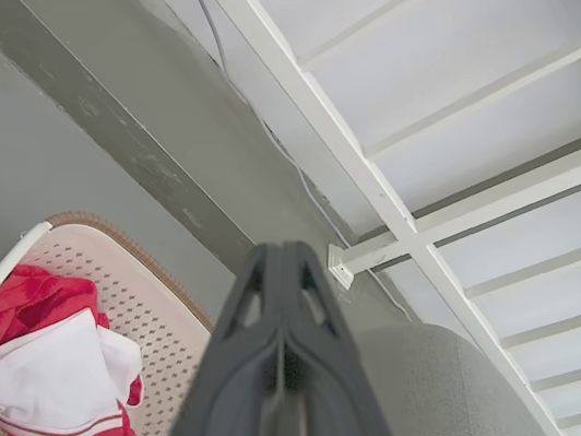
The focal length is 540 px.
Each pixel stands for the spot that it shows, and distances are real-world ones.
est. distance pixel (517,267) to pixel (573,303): 13.3 centimeters
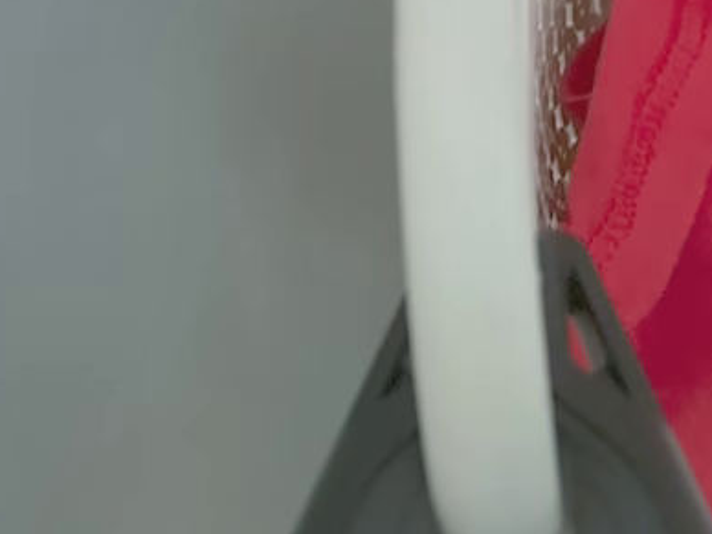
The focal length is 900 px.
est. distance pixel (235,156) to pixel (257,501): 7.2 centimeters
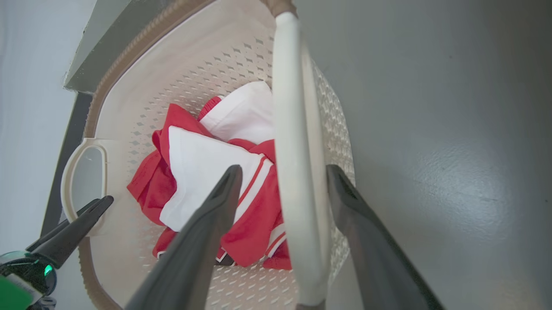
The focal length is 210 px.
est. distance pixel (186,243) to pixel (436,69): 22.0 centimeters
